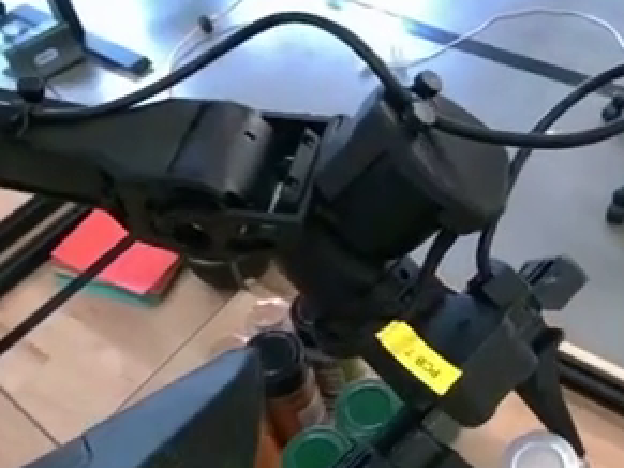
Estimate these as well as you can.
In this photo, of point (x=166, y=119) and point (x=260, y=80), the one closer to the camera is point (x=166, y=119).
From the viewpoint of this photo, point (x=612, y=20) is 2.3 meters away.
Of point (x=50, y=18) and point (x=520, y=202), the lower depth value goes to point (x=520, y=202).
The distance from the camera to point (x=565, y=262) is 0.4 meters.
